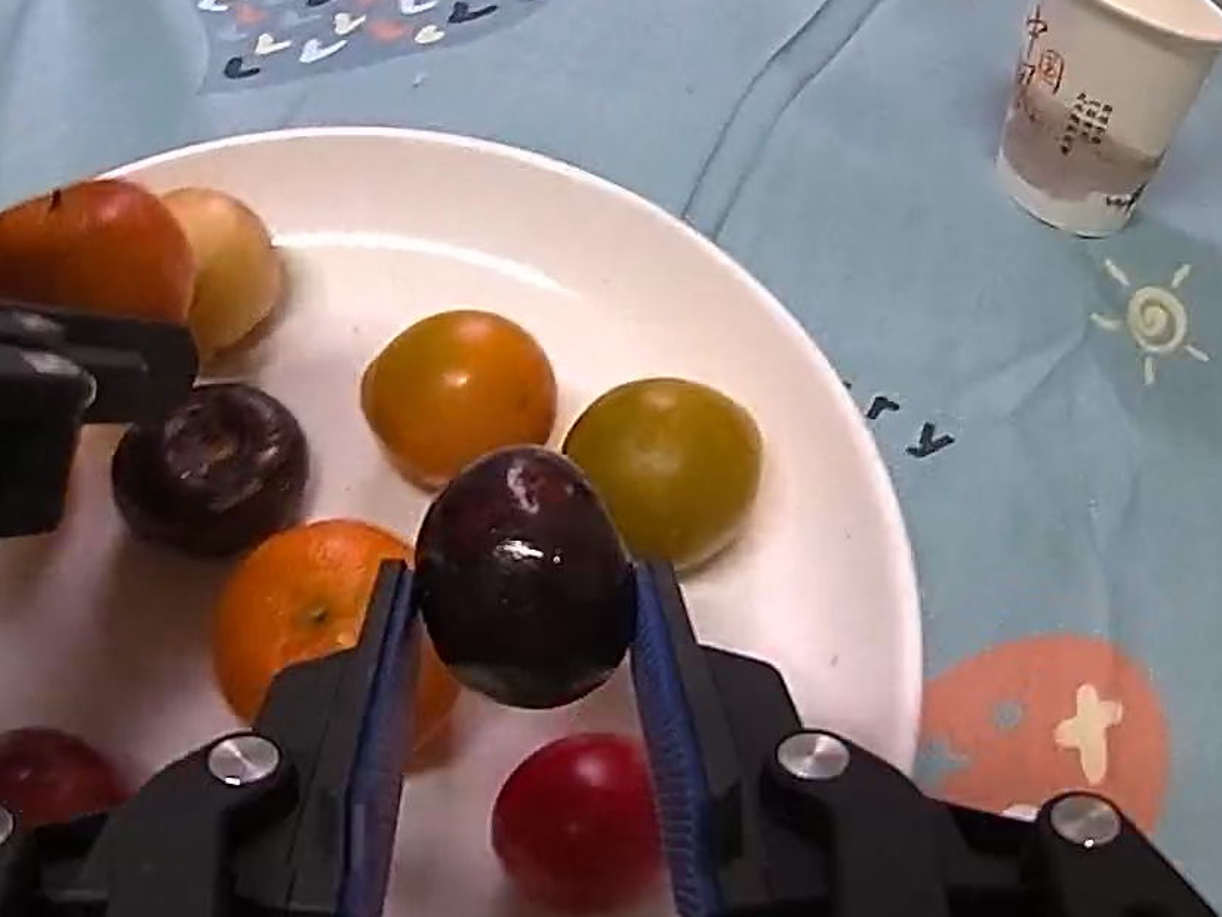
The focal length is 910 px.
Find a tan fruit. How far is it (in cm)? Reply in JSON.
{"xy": [234, 294], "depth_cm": 21.3}
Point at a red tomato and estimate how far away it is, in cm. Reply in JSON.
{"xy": [572, 815], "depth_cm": 13.2}
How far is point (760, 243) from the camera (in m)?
0.256
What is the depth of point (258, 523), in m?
0.179
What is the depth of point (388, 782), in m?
0.084
